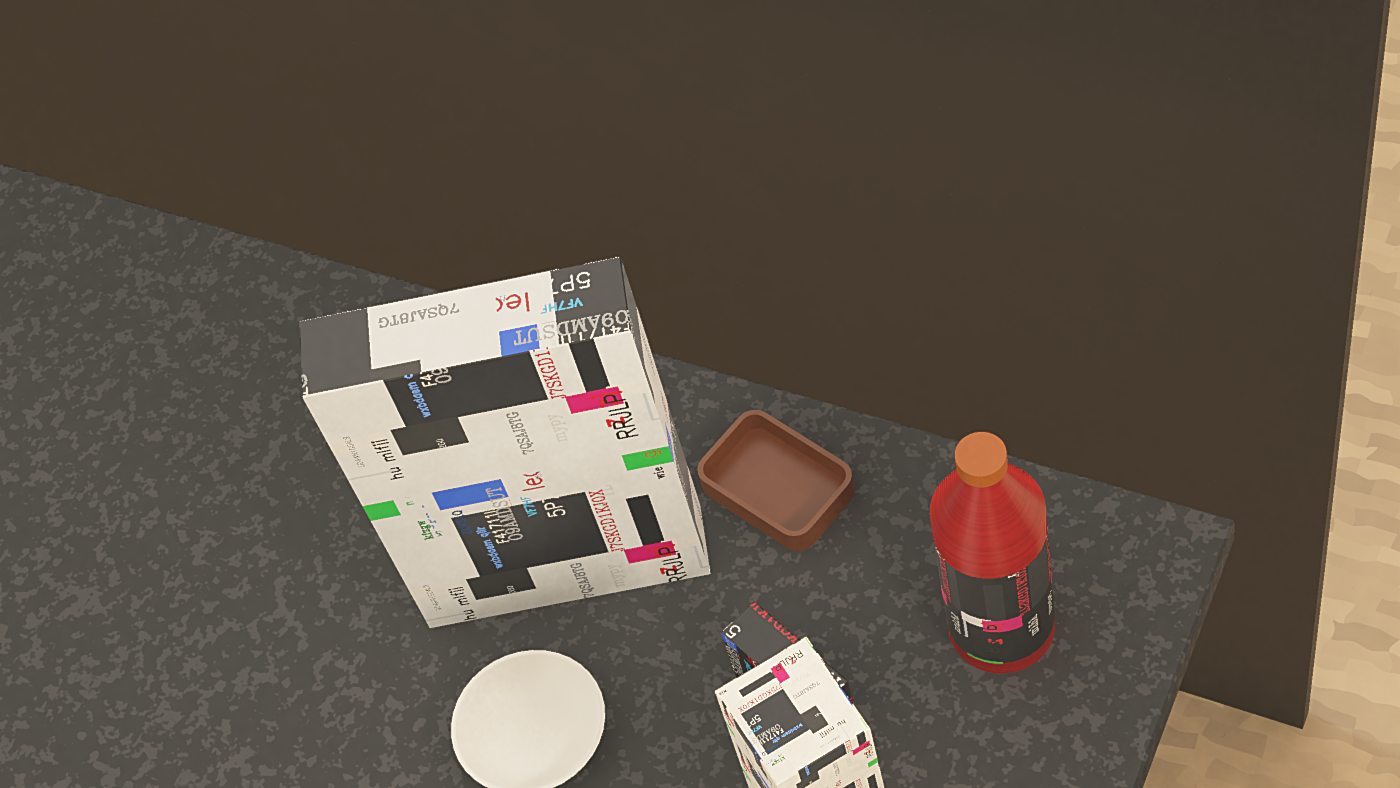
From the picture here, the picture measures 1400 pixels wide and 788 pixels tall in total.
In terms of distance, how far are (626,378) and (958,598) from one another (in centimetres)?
25.5

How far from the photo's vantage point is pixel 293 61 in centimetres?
218.3

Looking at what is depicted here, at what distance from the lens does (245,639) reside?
1.709m

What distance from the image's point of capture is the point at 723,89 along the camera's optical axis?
1939 millimetres

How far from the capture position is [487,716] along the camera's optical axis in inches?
64.59

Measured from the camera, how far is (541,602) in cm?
168.1

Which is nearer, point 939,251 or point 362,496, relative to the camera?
point 362,496

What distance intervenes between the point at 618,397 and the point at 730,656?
214 millimetres

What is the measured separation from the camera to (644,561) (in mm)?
1652

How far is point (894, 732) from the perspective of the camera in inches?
62.84

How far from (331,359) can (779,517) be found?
37.6cm

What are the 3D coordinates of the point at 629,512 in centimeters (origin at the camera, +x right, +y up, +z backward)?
(-4.5, -7.6, -159.7)

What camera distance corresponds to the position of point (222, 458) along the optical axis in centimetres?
179.3

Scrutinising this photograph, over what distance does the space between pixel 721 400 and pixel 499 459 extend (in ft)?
0.883

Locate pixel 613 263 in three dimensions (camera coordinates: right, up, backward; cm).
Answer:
(-5.1, 7.7, -145.6)

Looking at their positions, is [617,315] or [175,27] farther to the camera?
[175,27]

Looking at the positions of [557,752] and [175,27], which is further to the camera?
[175,27]
